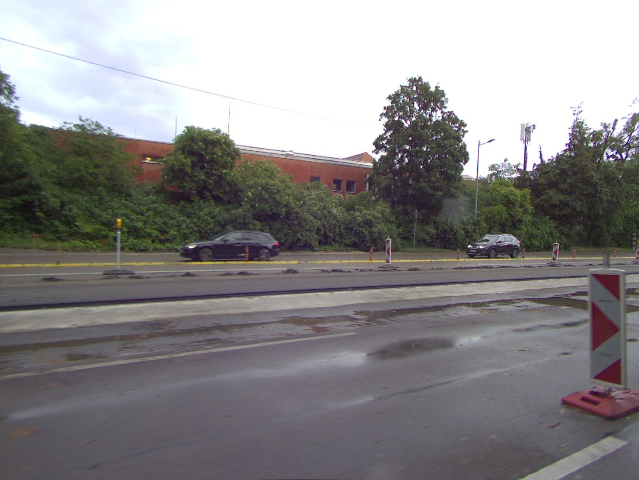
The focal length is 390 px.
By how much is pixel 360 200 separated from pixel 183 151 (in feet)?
46.1

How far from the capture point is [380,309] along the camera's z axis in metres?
8.01

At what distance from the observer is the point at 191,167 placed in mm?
26764

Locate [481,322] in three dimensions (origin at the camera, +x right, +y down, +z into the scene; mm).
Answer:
(2896, 1419, 7170)

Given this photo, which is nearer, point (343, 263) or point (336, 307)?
point (336, 307)

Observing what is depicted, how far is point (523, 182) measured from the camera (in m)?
47.5

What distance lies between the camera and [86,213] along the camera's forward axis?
22624mm

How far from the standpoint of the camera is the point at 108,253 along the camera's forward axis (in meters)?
19.2

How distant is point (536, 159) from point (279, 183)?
3298 centimetres

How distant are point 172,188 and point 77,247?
395 inches

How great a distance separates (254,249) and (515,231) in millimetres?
30955

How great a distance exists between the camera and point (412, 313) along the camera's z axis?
786 cm

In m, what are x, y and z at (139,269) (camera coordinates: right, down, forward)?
(-5.86, 0.91, 12.57)

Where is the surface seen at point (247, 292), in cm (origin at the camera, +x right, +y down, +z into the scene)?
(-173, 120, 929)

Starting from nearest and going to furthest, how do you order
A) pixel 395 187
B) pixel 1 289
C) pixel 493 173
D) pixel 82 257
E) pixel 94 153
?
pixel 1 289
pixel 82 257
pixel 94 153
pixel 395 187
pixel 493 173

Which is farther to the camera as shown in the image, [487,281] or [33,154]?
[33,154]

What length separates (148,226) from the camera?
23.5 metres

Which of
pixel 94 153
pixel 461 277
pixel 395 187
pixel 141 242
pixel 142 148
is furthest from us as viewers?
pixel 395 187

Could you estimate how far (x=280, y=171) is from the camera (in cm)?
3586

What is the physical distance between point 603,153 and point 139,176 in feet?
162

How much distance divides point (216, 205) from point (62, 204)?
9.01 metres

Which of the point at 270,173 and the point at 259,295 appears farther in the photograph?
the point at 270,173

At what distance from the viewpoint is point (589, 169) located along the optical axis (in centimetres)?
4555
